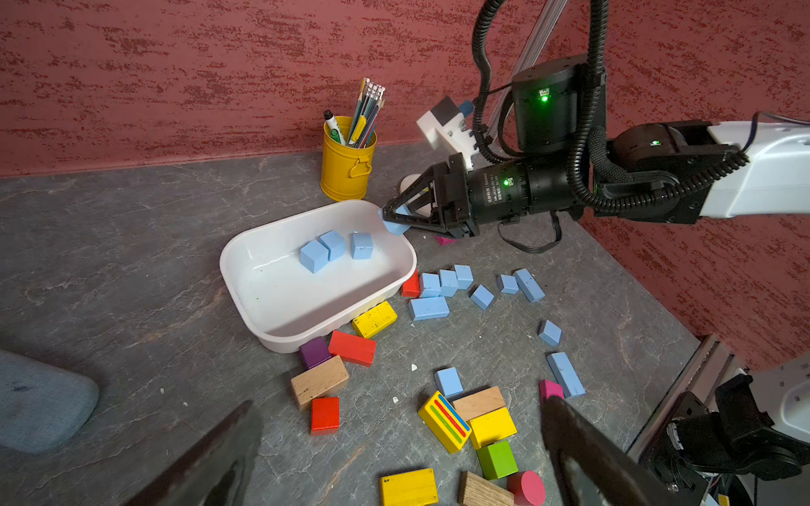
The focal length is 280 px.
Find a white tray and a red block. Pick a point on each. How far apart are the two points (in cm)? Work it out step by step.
White tray: pixel (293, 304), depth ~ 40.1 cm
Red block: pixel (355, 348), depth ~ 37.5 cm
Offset across the image ~ 10.4 cm
Depth offset = 40.1 - 37.5 = 2.6 cm
Straight-line distance = sqrt(offset across the image**2 + depth offset**2) = sqrt(10.4**2 + 2.6**2) = 10.7 cm
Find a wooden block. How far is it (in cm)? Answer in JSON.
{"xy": [316, 383], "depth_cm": 32.3}
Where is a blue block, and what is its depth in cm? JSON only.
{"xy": [561, 366], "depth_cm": 44.5}
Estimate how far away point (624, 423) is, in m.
0.433
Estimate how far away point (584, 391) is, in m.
0.430
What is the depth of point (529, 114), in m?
0.239
